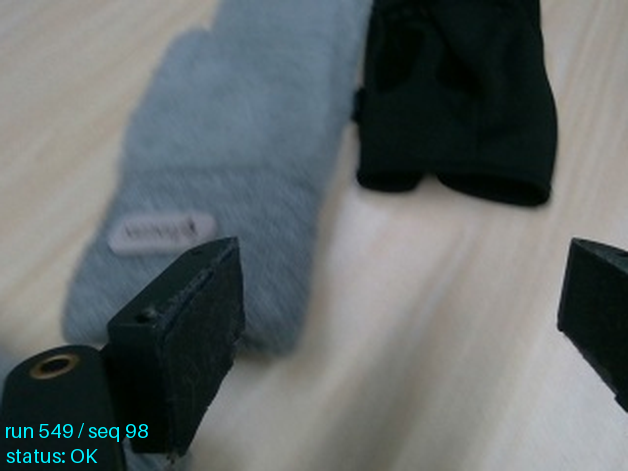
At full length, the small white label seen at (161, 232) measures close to 4.6cm.
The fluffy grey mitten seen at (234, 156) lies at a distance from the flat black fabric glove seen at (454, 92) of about 10.6cm.
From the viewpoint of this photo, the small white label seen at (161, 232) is 17.9cm away.
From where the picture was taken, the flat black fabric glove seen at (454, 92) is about 19.8cm away.
